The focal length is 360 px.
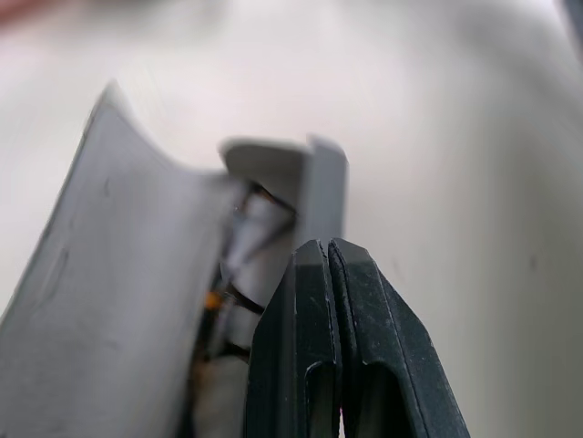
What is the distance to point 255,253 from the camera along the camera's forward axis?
0.512 ft

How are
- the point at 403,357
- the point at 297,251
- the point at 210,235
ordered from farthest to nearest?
the point at 210,235 → the point at 297,251 → the point at 403,357

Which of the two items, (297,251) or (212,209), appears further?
(212,209)

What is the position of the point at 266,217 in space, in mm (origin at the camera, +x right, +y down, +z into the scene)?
(-12, -1, 165)

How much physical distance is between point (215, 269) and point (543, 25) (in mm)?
279

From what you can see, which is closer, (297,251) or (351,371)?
(351,371)

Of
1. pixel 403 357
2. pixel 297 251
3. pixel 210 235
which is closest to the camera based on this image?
pixel 403 357

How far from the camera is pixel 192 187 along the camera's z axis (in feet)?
0.574

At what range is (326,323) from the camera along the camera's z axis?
6.3 cm

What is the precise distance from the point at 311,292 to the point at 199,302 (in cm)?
9.0

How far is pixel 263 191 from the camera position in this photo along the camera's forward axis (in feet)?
0.564

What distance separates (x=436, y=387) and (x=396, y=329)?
0.42 inches

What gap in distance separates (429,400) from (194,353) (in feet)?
0.338

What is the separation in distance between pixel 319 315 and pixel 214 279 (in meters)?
0.095

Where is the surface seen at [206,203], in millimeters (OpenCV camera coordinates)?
(-41, -8, 171)

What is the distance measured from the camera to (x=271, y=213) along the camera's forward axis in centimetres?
16.6

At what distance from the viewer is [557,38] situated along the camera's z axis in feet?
0.790

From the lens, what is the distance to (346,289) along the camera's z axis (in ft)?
0.224

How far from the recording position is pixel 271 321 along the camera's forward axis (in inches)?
2.59

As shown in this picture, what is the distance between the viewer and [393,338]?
0.199 feet

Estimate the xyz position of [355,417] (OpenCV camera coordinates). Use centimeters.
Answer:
(1.1, 3.4, 6.2)
